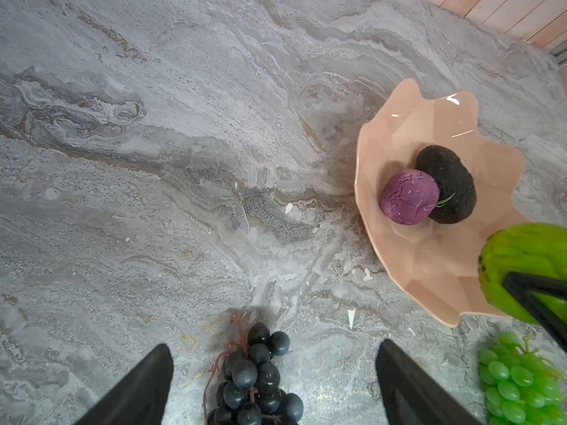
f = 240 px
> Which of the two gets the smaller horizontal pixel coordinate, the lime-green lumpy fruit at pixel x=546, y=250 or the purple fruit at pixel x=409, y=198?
the purple fruit
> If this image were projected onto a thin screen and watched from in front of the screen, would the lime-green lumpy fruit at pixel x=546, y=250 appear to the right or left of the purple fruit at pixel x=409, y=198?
right
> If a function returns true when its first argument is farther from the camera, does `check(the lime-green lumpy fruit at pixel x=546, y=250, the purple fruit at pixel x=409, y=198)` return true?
no
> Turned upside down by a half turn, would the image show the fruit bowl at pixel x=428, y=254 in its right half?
no
